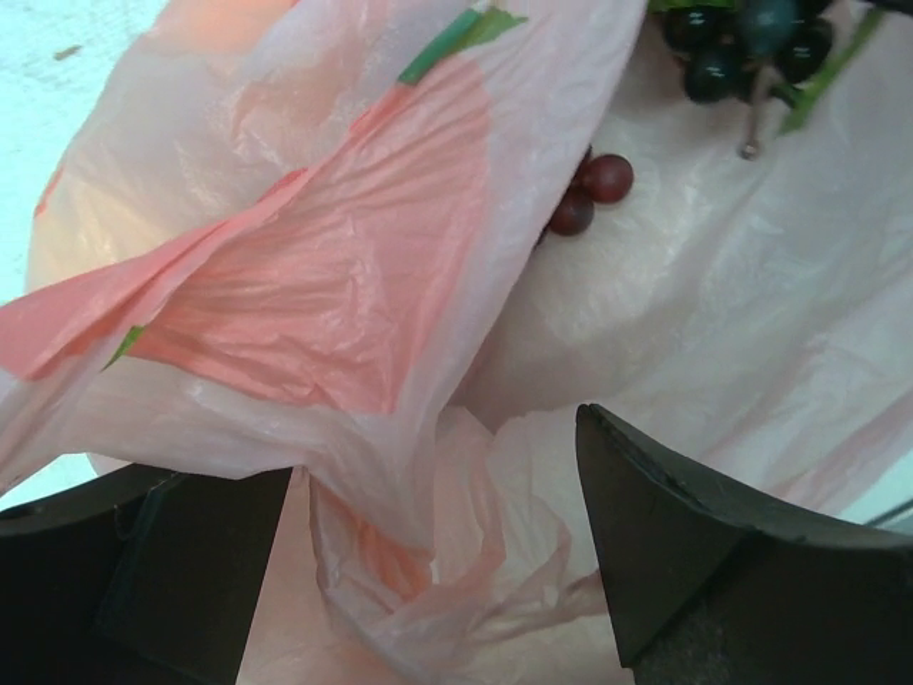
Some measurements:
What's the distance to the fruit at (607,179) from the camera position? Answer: Roughly 21.6 cm.
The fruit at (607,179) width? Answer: Roughly 2.1 cm.
